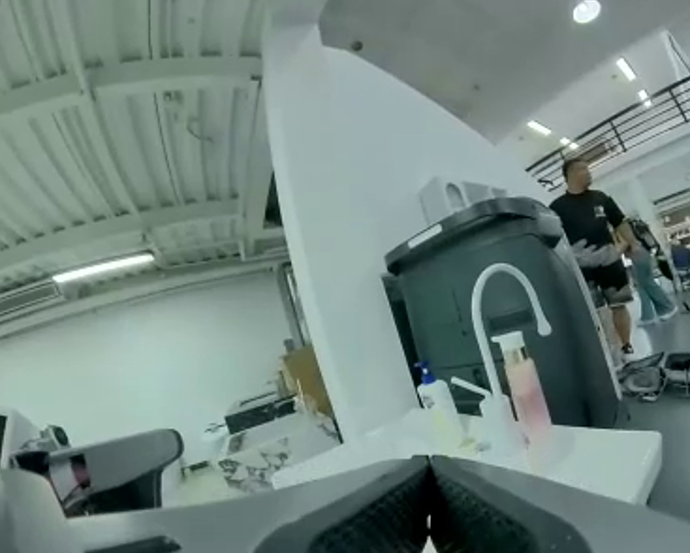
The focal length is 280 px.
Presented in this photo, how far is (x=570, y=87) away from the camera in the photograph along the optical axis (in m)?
4.095

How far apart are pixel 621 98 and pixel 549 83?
4.803ft

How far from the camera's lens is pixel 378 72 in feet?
8.971

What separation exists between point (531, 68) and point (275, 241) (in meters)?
5.895

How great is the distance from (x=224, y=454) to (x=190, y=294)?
366.9 cm

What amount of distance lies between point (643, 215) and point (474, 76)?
4323mm

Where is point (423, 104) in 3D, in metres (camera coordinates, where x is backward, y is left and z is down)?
(-2.838, -0.757, -1.906)

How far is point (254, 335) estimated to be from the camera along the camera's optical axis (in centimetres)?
420.2

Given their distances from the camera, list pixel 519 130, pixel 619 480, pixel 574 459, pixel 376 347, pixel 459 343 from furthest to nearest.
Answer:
1. pixel 519 130
2. pixel 376 347
3. pixel 459 343
4. pixel 574 459
5. pixel 619 480

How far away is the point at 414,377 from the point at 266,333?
364.7cm

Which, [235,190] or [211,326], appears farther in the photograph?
[211,326]

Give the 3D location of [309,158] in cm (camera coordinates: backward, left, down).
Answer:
(-104.1, 14.0, -42.4)

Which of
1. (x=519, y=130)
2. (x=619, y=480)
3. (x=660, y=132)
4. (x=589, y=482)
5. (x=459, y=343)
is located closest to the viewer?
(x=619, y=480)

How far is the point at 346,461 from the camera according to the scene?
0.643 m

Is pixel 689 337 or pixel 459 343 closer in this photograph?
pixel 459 343

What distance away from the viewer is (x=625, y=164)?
3447 millimetres

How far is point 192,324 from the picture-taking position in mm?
4035

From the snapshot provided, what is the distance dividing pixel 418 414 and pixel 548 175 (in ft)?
20.631

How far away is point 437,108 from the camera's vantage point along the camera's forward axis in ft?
9.658

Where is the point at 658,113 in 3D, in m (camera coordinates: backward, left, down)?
(-2.774, -5.176, -3.263)

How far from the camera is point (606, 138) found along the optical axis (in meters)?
3.800

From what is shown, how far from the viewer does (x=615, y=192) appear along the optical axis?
12.249 feet

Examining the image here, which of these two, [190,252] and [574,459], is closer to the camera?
[574,459]
